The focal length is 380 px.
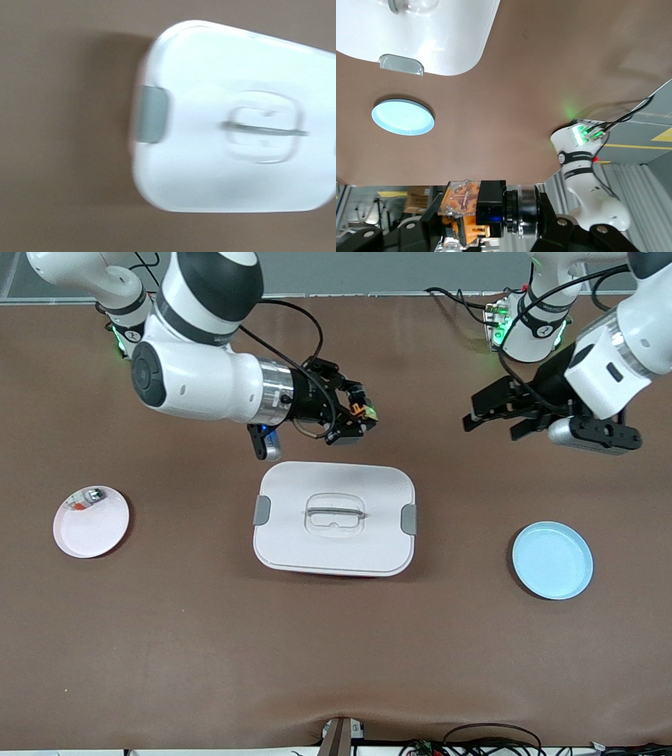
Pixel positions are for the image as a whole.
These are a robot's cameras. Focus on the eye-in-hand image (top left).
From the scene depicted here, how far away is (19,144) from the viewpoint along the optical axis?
558 millimetres

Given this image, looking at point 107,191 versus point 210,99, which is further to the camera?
point 107,191

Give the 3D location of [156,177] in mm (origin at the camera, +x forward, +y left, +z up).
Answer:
(461, 13, -62)

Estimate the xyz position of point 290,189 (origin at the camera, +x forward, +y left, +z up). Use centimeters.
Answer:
(53.3, -17.7, -9.2)

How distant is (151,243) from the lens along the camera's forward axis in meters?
0.644

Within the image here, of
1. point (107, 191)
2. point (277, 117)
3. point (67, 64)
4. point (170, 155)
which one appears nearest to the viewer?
point (170, 155)

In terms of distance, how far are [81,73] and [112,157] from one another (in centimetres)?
13.3

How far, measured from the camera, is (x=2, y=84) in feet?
1.775

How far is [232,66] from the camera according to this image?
474mm

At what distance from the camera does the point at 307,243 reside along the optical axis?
0.759 metres

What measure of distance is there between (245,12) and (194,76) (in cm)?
24.3

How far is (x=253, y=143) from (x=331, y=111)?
138 millimetres

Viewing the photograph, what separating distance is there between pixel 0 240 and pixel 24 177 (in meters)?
0.095

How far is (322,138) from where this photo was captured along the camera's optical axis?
1.760ft

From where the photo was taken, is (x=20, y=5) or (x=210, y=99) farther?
(x=20, y=5)

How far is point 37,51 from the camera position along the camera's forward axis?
0.548 meters

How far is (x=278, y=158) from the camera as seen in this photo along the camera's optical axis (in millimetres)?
516
